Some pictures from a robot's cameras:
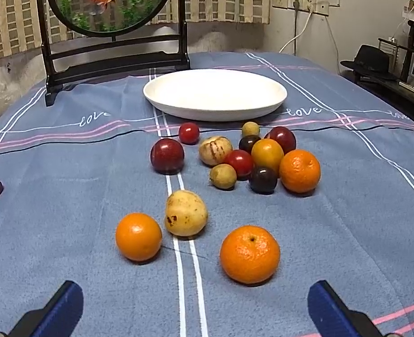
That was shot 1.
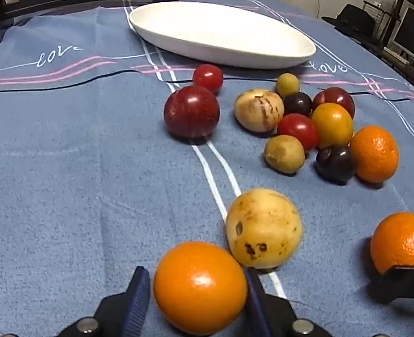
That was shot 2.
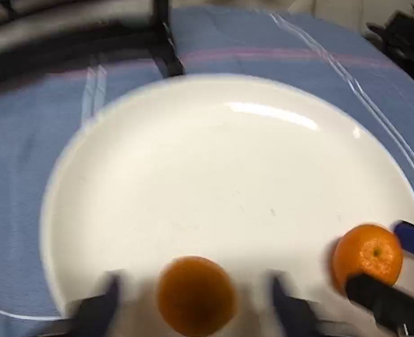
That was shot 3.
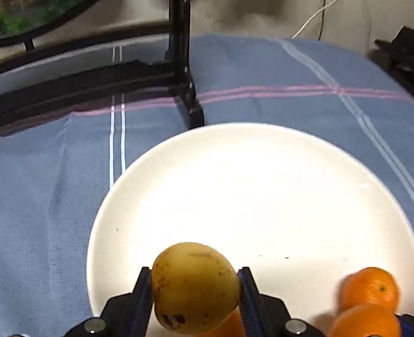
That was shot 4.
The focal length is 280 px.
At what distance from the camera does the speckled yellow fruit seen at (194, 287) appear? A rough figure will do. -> 4 inches or so.
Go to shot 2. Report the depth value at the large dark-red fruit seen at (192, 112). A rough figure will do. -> The large dark-red fruit seen at (192, 112) sits about 7 inches away.
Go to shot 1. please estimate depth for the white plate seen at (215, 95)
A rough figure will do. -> Roughly 20 inches from the viewpoint.
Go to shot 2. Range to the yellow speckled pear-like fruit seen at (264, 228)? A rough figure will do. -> The yellow speckled pear-like fruit seen at (264, 228) sits about 5 inches away.
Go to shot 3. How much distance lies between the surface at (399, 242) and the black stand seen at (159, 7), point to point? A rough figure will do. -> About 12 inches apart.
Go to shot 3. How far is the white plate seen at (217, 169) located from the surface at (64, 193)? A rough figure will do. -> Best guess: 4 inches.
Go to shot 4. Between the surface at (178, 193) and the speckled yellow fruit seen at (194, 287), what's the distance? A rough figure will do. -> Best guess: 5 inches.
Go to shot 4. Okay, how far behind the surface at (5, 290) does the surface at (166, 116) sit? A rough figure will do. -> Depth difference is 6 inches.
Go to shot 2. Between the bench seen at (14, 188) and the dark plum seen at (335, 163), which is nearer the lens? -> Going with the bench.
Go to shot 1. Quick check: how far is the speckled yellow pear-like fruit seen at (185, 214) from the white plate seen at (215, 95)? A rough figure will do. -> Looks like 14 inches.
